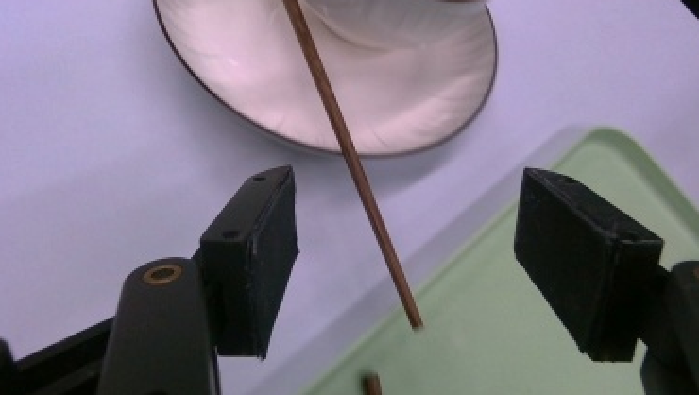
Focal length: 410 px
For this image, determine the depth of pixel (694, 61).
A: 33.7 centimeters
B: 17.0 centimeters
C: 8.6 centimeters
A: 33.7 centimeters
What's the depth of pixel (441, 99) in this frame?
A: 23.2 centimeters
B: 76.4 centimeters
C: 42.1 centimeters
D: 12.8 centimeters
A: 23.2 centimeters
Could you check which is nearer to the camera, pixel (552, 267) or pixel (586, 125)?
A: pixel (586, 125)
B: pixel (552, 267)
B: pixel (552, 267)
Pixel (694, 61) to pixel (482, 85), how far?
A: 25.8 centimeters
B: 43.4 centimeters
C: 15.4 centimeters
A: 25.8 centimeters
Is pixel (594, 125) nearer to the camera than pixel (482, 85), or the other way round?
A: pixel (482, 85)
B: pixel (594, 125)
A: pixel (482, 85)
